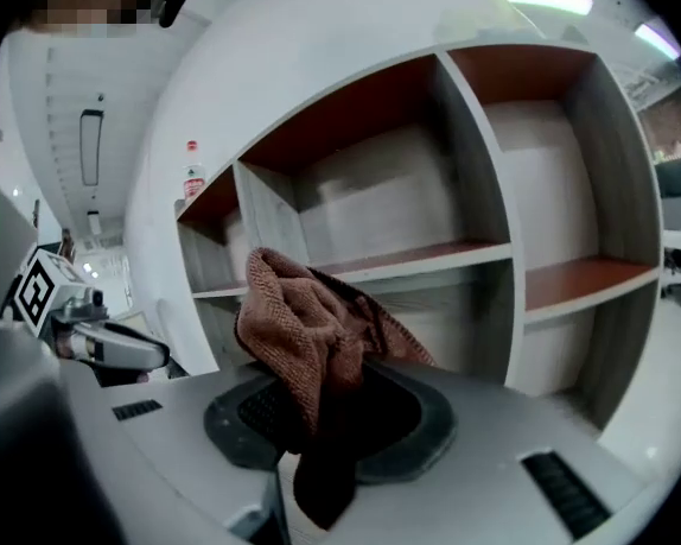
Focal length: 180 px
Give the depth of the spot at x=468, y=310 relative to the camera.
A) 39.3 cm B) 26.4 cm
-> B
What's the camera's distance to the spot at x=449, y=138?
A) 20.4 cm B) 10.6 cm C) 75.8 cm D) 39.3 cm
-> A
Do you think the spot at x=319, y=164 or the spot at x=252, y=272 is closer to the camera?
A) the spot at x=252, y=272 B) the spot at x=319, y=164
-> A
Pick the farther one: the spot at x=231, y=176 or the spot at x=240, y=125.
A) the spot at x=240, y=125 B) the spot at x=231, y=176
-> A
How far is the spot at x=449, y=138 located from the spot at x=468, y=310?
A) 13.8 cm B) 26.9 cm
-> B
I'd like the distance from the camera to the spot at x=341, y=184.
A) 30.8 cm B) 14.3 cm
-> A
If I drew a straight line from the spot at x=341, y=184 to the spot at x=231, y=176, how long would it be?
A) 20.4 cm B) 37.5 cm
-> A
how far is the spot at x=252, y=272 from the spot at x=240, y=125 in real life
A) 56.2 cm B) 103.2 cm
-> A
